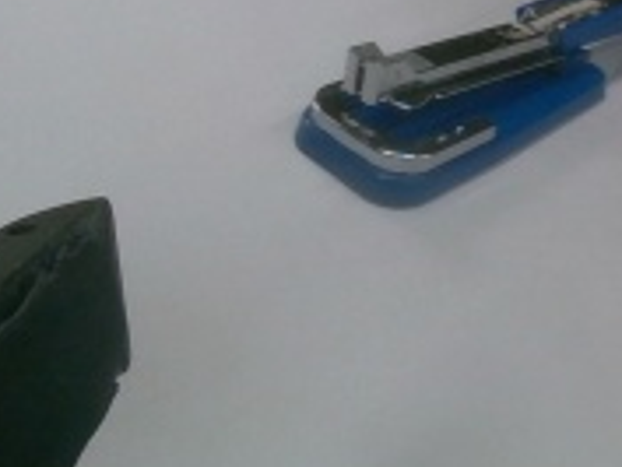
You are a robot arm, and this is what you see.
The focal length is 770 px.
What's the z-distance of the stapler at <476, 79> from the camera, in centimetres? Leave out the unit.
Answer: 26.4
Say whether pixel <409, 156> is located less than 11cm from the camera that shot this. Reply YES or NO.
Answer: NO.
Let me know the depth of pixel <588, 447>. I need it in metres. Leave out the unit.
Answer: 0.181
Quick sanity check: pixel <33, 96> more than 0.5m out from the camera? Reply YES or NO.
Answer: NO.
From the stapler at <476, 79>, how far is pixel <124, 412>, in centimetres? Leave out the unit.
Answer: 16.0
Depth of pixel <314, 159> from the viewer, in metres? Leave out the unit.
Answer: 0.261
